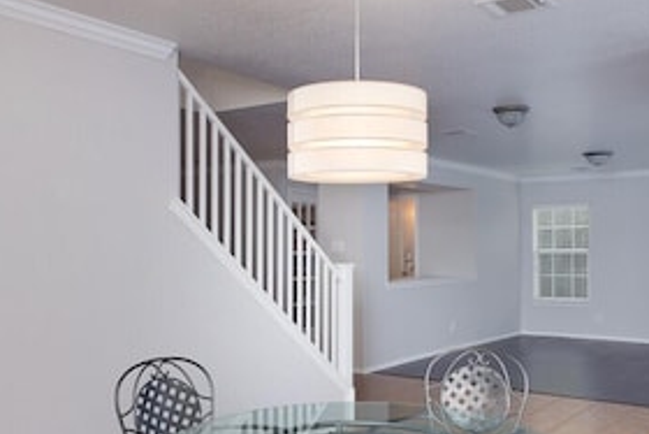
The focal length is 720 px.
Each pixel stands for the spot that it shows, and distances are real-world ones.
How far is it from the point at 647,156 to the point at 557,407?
4.03m

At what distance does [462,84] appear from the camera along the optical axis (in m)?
4.92

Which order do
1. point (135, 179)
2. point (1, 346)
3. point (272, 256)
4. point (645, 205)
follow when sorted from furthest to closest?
point (645, 205), point (272, 256), point (135, 179), point (1, 346)

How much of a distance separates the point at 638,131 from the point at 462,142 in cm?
169

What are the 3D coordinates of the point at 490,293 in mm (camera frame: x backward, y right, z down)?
(-9814, 2298, 1059)

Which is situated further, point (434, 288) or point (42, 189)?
point (434, 288)

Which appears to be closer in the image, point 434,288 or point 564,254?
point 434,288

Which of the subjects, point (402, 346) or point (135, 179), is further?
point (402, 346)

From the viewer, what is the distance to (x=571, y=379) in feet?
23.0

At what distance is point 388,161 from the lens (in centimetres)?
225

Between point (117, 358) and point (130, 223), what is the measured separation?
698 mm

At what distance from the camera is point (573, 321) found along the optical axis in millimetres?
10225

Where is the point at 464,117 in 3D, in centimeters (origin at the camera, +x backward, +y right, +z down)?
(-606, 119, -83)

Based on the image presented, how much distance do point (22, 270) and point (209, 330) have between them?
3.83 ft

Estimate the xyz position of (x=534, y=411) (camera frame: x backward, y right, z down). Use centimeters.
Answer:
(-556, 166, 153)

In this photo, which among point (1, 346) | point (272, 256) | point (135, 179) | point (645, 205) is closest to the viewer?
point (1, 346)

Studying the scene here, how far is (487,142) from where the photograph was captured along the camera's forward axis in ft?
24.3

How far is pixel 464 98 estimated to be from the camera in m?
5.35

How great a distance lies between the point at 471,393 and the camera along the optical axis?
321 cm

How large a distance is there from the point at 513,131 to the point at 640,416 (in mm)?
2764

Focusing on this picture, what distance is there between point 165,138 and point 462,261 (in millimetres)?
6193

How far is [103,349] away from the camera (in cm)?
369

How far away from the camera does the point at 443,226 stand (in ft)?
31.8
